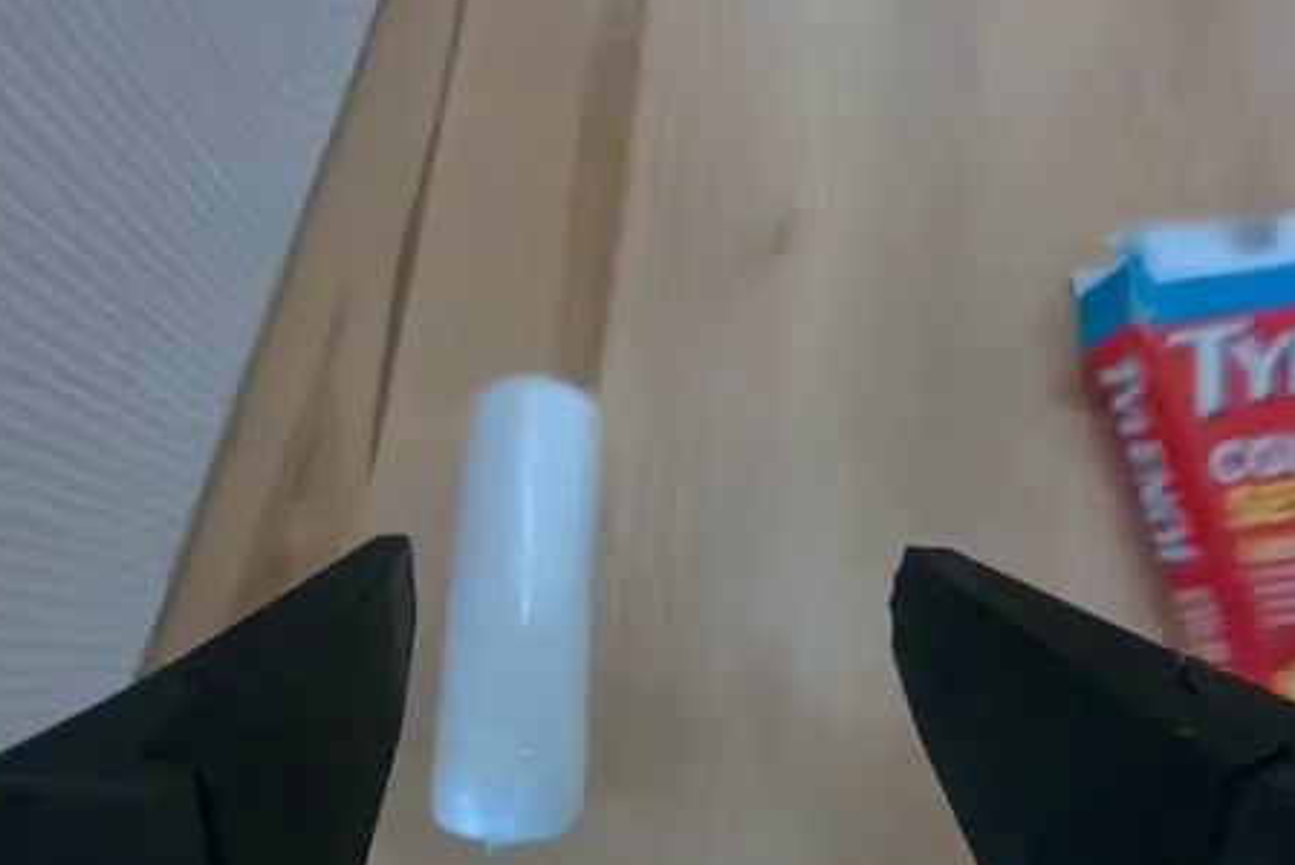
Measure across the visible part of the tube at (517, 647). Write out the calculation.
Physical size: about 9.5 cm
Edges: (502, 847), (540, 374)
Size in pixels = sqrt((540 - 502)^2 + (847 - 374)^2) = 475 px
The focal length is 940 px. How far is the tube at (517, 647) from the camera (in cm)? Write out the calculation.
Distance = focal length * physical size / size in pixels = 940 * 9.5 / 475 = 18.8 cm
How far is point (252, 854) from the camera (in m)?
0.07
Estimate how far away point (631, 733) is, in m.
0.19
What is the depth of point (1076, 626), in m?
0.08
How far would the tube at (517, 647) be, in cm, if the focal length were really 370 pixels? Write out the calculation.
Distance = focal length * physical size / size in pixels = 370 * 9.5 / 475 = 7.4 cm
